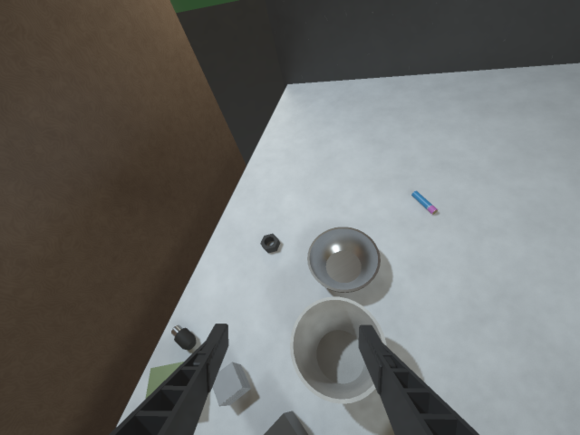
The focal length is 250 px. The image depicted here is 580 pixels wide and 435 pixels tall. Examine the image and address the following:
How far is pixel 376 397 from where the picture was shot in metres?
0.259

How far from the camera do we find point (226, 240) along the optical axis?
0.418 m

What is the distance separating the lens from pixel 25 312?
1.349 ft

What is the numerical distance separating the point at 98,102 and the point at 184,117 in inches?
9.21

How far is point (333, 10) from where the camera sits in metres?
0.527

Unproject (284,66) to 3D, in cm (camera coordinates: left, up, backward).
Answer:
(1.6, 39.8, -65.1)

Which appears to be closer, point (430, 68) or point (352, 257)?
point (352, 257)

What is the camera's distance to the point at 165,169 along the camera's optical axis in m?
0.652

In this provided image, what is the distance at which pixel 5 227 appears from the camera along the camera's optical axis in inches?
14.91

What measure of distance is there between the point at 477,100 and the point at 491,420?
20.92 inches

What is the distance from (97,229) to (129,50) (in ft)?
1.272

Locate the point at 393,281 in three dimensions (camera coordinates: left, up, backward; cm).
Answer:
(-13.6, -8.4, -32.3)

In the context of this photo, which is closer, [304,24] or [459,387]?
[459,387]

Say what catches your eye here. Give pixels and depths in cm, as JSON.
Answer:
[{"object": "nut", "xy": [270, 247], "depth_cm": 37.5}, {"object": "block", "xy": [230, 384], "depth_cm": 26.7}, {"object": "battery", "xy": [424, 202], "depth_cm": 37.1}, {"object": "bowl", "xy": [343, 259], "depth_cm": 35.0}, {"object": "cup", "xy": [333, 350], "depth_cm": 28.8}, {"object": "plug", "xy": [183, 337], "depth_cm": 31.7}]

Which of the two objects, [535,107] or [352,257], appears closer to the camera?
[352,257]

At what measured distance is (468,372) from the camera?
0.255 meters

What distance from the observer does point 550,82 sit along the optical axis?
478 mm

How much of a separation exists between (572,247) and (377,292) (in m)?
0.241
